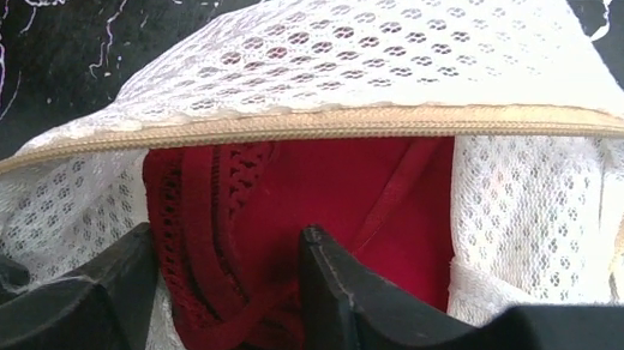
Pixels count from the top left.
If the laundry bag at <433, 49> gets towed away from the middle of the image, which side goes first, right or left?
right
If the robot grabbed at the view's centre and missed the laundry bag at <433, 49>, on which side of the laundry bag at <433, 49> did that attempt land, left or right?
left
